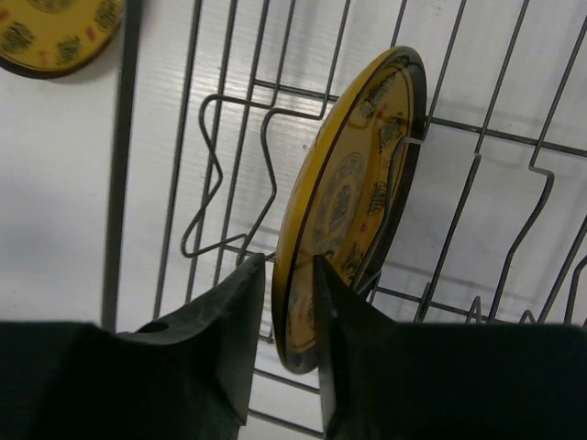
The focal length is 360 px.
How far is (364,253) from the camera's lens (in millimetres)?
206

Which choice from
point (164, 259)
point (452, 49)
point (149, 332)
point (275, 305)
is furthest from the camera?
point (164, 259)

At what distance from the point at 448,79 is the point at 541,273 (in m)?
0.137

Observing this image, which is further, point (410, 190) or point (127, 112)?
point (127, 112)

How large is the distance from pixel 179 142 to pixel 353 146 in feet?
0.502

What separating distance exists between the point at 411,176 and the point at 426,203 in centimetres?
2.2

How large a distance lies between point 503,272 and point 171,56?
26.4 centimetres

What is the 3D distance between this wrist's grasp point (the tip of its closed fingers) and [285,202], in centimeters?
10.4

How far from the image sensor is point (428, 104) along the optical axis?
0.218 m

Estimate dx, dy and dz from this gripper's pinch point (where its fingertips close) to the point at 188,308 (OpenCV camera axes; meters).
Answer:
(-0.023, 0.004, -0.059)

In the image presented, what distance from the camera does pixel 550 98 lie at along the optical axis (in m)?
0.206

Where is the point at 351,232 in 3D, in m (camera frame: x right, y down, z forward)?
(0.026, 0.008, 0.185)

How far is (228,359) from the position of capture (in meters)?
0.083

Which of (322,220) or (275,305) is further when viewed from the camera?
(322,220)

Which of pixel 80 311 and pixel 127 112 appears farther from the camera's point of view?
pixel 80 311

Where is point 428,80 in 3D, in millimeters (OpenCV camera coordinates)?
(77, -83, 215)

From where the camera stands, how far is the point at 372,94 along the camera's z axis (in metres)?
0.145

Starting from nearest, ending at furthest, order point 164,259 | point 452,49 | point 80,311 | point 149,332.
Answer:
1. point 149,332
2. point 452,49
3. point 164,259
4. point 80,311

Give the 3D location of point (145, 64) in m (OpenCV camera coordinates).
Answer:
(-0.109, -0.106, 0.248)

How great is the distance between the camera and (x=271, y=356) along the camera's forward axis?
283mm

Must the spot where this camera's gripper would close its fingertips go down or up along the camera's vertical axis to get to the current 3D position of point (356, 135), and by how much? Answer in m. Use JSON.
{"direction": "up", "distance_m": 0.053}

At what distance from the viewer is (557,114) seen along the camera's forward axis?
207 millimetres

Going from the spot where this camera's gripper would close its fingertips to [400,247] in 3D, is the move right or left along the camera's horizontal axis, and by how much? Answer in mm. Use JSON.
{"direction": "right", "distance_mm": 72}

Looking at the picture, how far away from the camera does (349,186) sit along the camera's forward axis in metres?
0.164

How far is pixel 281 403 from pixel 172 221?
0.171 m

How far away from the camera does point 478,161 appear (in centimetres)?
19.2

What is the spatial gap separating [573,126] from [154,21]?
10.68 inches
